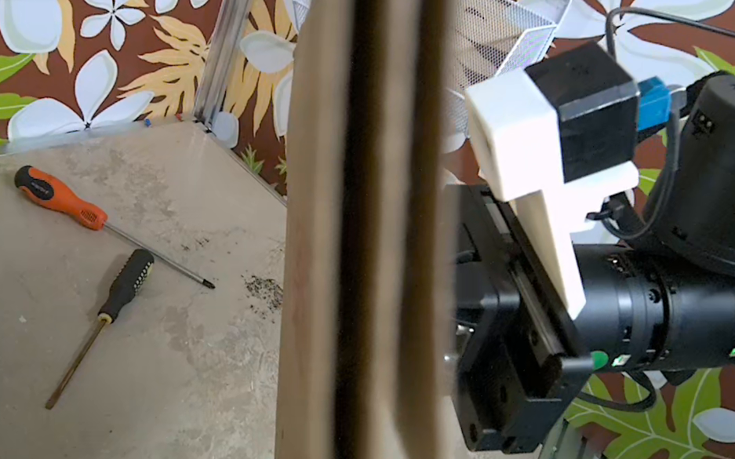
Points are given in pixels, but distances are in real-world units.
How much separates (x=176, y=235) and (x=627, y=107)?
1.946ft

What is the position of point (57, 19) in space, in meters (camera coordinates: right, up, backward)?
(-0.386, 0.243, -0.624)

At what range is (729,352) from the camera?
0.836 ft

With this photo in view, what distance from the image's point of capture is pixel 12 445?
402 mm

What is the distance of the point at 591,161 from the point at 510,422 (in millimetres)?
101

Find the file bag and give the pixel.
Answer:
(359, 179)

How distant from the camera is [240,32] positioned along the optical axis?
0.88 meters

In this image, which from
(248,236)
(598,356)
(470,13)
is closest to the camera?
(598,356)

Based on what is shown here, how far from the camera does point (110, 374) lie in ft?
1.59

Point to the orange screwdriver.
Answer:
(57, 196)

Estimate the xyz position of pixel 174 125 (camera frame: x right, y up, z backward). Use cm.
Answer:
(-32.0, 15.8, -84.2)

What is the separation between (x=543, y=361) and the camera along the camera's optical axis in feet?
0.67

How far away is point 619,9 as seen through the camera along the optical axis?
572 mm

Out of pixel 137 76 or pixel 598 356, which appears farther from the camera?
pixel 137 76

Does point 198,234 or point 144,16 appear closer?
point 198,234

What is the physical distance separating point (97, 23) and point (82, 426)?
0.49 m

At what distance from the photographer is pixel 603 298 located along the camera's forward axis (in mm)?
229

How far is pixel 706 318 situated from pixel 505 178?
131mm

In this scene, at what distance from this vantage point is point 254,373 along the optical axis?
567 mm
